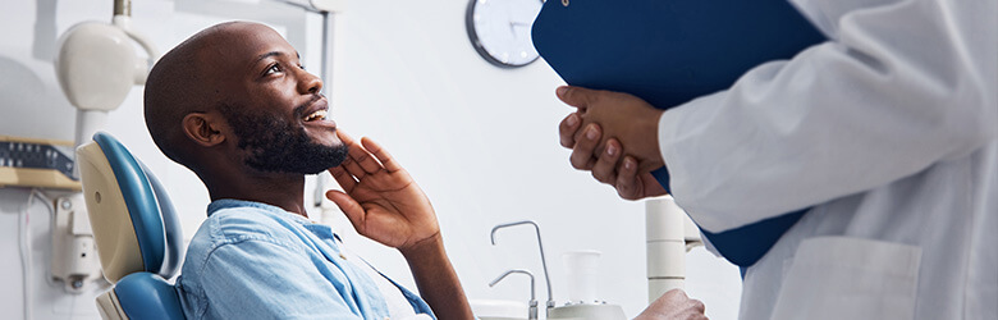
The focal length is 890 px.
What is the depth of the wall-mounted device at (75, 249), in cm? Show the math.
Endpoints: (59, 196), (80, 293)
Physical span ≈ 21.7 cm
Span in pixels = √((80 - 59)² + (293 - 196)²) = 99 px
Depth = focal length · physical span / span in pixels = 890 · 21.7 / 99 = 195.1 cm
